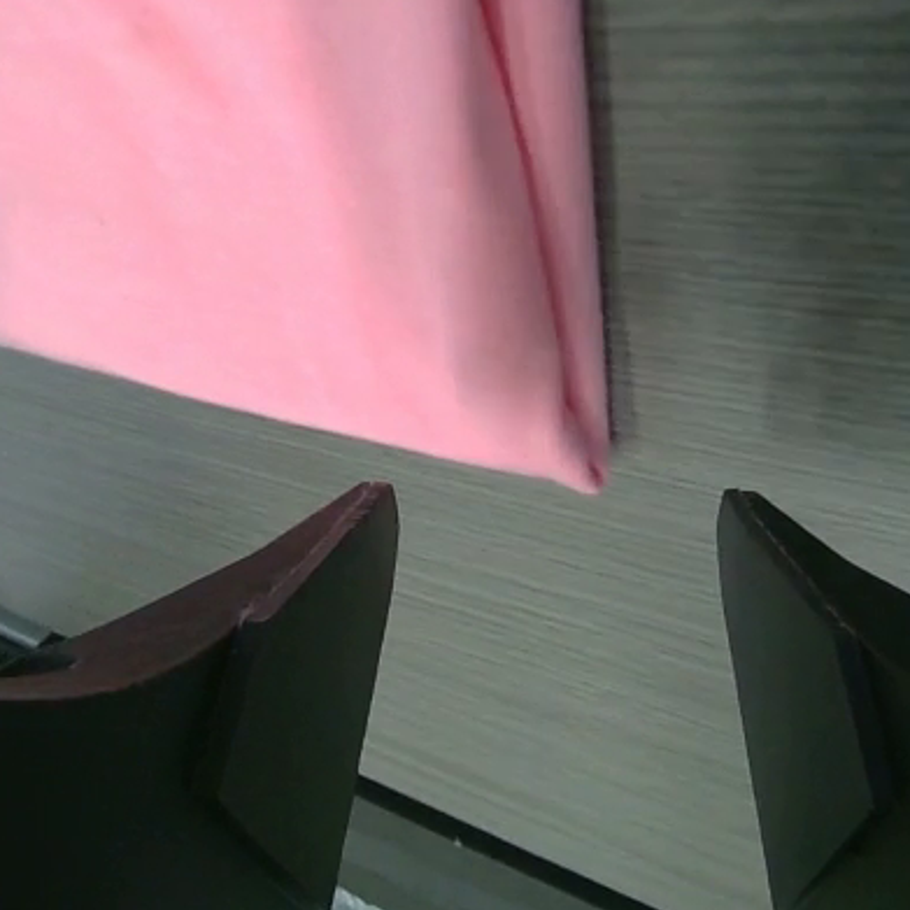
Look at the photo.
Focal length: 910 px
The distance separating the pink cloth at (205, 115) from the fingertips is 9 centimeters.
